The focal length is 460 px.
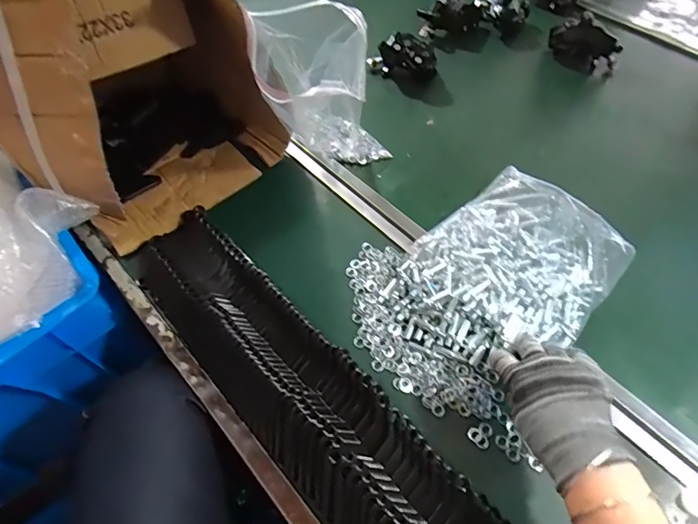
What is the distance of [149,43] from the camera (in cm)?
52.2

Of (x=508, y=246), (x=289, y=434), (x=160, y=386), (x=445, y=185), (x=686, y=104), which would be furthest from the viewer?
(x=686, y=104)

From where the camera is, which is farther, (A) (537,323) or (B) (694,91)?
(B) (694,91)

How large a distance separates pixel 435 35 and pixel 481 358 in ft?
2.11

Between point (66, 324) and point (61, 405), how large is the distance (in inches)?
6.28

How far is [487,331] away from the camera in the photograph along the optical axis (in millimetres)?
501

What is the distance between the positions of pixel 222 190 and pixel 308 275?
185 millimetres

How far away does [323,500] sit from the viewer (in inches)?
16.46

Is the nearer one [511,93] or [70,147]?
[70,147]

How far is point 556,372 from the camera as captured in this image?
38.3 centimetres

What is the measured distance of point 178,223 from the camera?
2.033ft

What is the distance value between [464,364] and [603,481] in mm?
180

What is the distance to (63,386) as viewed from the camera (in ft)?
1.93

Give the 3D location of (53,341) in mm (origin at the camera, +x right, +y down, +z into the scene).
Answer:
(-335, 90, 526)

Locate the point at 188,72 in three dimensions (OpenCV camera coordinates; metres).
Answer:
(-0.238, -0.282, 0.690)

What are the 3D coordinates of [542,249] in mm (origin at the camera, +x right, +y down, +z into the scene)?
(231, -15, 554)

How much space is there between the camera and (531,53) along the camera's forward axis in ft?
2.71

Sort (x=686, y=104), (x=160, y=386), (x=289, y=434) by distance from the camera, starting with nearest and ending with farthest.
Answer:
1. (x=289, y=434)
2. (x=160, y=386)
3. (x=686, y=104)

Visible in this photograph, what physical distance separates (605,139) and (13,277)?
2.575 feet

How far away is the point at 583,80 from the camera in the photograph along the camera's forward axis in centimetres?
76.8

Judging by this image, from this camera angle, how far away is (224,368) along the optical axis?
1.568ft

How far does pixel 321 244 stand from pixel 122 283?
0.25 meters

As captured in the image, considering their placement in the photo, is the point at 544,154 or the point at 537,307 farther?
the point at 544,154
